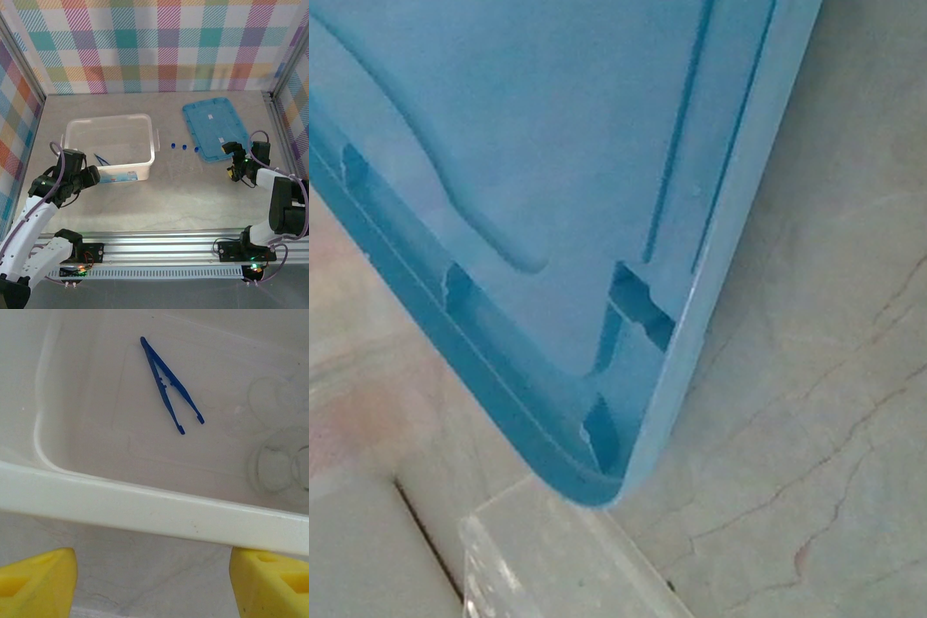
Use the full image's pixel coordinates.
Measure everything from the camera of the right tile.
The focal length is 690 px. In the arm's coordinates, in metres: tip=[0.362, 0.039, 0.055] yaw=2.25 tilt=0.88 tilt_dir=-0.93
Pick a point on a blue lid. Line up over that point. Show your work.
Blue lid: at (545, 21)
Where the gripper would land: (808, 349)
Error right in the image ≈ -0.062 m
Error up in the image ≈ 0.049 m
Image right, in the arm's axes = (cos(yaw), sin(yaw)) = (cos(2.25), sin(2.25)) = (-0.628, 0.778)
Image up, in the arm's axes = (-sin(yaw), cos(yaw)) = (-0.778, -0.628)
Move = error right · image right + error up · image up = -0.062 · (-0.628, 0.778) + 0.049 · (-0.778, -0.628) = (0.001, -0.079) m
Target = tip + move = (0.362, 0.039) + (0.001, -0.079) = (0.363, -0.040) m
Length of the move = √(0.001² + (-0.079)²) = 0.079 m
Lined up already (within 0.02 m)? 0.079 ≥ 0.02, so no
